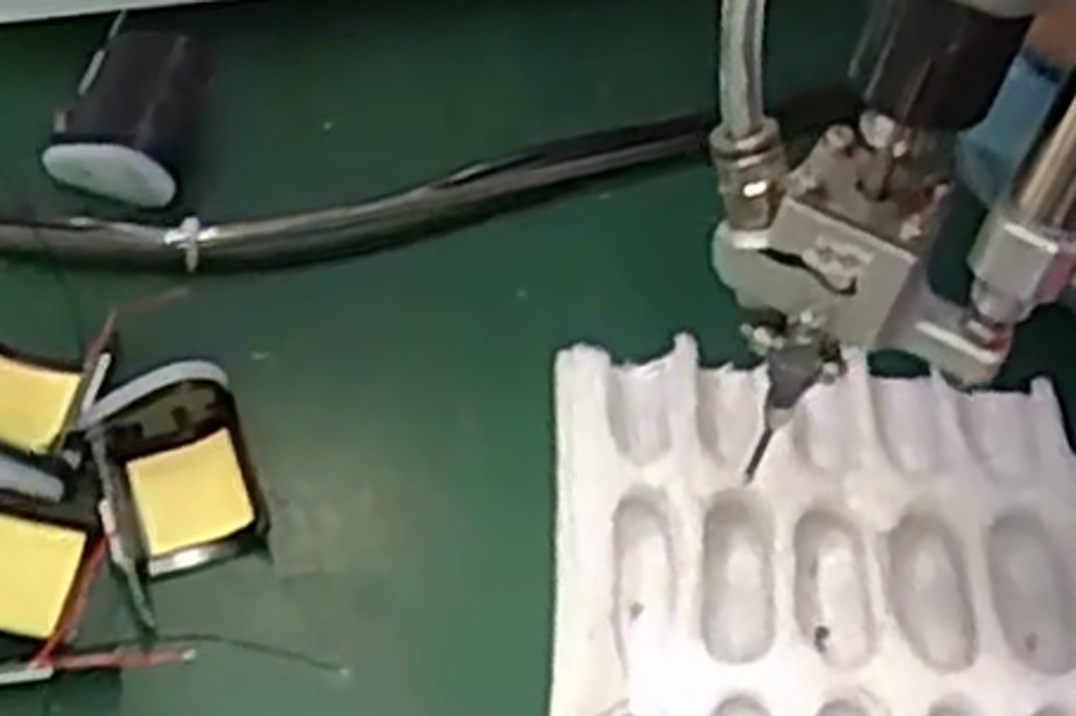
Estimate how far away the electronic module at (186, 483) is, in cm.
36.0
